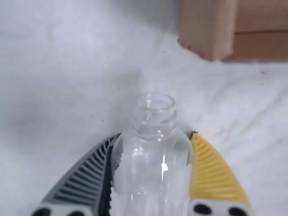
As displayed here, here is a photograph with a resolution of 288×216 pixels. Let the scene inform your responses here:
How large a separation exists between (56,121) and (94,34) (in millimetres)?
55

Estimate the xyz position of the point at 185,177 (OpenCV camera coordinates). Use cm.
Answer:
(2.4, 4.2, 12.1)

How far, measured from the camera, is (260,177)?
0.448ft

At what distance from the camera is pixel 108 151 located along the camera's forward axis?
13.1cm

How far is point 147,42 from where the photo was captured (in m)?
0.10

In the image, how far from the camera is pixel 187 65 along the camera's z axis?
10.8cm

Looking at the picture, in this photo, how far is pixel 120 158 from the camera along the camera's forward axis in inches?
4.97

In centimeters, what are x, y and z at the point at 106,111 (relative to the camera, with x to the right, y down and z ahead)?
(-2.2, 0.2, 11.7)

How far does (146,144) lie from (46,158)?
0.06 m

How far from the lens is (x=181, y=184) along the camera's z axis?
12.0 cm

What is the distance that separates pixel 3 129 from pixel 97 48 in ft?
0.25

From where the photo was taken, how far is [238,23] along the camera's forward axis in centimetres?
10.0

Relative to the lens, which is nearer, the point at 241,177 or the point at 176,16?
the point at 176,16

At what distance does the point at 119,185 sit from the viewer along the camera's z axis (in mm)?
124

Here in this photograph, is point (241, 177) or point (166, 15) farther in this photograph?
point (241, 177)

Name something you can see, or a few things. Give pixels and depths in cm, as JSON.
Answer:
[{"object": "open bottle", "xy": [153, 167], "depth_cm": 12.3}]

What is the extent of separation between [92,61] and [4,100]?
0.06 meters
